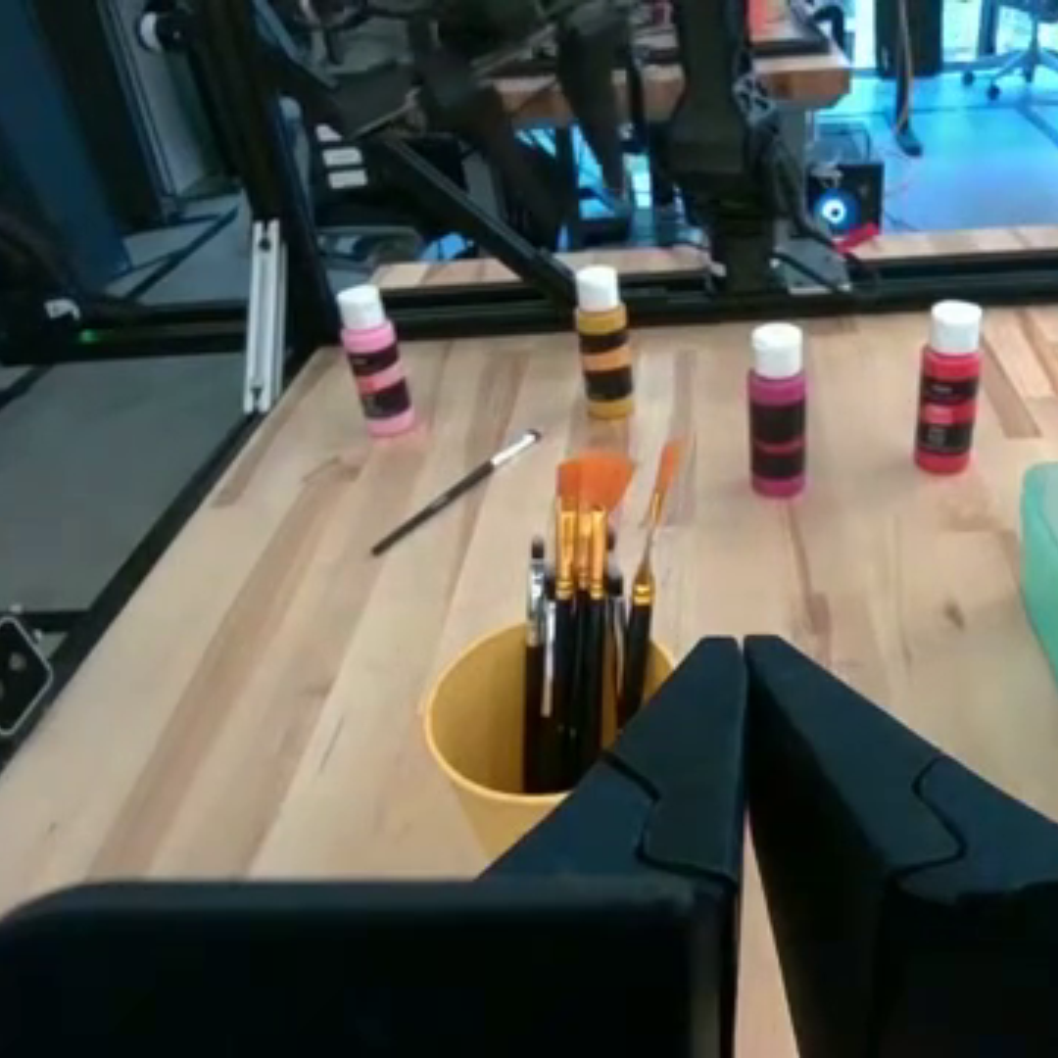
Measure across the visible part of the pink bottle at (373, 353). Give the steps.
Actual size ≈ 9.9 cm
Opposite edges: (353, 289), (398, 432)
Apparent size = √((398 - 353)² + (432 - 289)²) = 150 px
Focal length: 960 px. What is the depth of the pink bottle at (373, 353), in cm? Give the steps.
Depth = focal length × actual size / apparent size = 960 × 9.9 / 150 = 63.4 cm
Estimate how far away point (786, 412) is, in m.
0.534
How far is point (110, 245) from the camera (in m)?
3.511
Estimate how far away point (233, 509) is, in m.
0.597
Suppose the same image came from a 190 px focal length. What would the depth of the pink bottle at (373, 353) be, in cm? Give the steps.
Depth = focal length × actual size / apparent size = 190 × 9.9 / 150 = 12.5 cm
